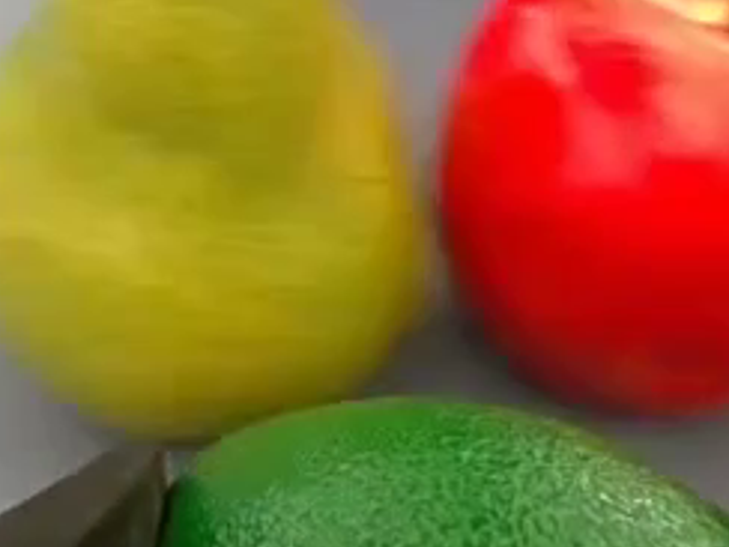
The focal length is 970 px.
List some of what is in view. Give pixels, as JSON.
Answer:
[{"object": "yellow-green pear", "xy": [192, 138]}]

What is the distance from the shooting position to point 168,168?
11.5 cm

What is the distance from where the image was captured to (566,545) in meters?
0.078

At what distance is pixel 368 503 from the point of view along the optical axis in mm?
82

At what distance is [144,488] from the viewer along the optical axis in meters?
0.092
